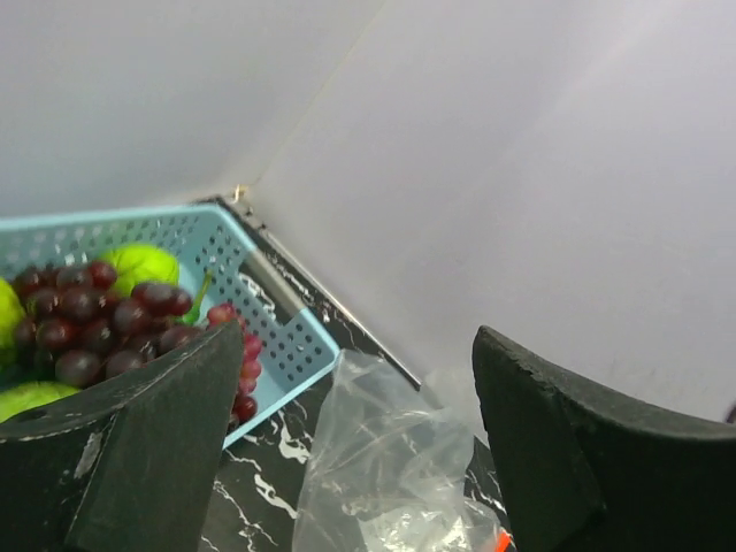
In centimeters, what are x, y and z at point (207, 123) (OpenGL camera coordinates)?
(-16.6, 17.0, -48.9)

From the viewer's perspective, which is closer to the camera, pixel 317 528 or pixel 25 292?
pixel 25 292

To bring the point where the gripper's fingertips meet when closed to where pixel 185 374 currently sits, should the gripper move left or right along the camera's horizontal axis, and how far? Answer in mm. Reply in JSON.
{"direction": "left", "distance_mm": 38}

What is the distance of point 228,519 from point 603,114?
562 mm

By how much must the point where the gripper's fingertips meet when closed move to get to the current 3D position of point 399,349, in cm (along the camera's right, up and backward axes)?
(6.3, -8.8, -54.5)

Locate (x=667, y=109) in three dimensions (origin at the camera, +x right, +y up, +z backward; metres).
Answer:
(0.337, 0.186, -0.488)

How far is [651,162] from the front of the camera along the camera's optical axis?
19.98 inches

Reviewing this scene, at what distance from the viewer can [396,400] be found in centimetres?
37.9

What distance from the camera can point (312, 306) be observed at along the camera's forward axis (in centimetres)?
60.3

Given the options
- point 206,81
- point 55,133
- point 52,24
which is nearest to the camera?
point 52,24

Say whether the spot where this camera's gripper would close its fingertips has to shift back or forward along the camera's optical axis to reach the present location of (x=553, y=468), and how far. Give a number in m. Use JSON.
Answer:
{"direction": "back", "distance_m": 0.062}

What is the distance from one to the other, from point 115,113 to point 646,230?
0.570 meters

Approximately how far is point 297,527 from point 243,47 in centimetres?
44.0

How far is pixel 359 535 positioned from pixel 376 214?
1.373 ft

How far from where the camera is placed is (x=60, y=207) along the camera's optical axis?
39.8cm

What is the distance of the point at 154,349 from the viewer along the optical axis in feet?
0.827

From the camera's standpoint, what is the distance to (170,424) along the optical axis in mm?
96

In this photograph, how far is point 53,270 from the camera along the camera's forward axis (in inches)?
11.43

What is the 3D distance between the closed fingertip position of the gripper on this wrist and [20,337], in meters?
0.225

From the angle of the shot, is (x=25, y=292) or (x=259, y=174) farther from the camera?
(x=259, y=174)

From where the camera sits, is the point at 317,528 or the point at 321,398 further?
the point at 321,398

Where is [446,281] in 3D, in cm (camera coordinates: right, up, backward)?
(12.3, -0.3, -63.8)

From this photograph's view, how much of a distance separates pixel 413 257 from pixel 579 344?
0.251 m

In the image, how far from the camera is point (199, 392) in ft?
0.369

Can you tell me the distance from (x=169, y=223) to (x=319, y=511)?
290 millimetres

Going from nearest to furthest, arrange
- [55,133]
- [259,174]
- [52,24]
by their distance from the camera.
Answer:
[52,24] → [55,133] → [259,174]

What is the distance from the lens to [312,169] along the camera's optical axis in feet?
2.205
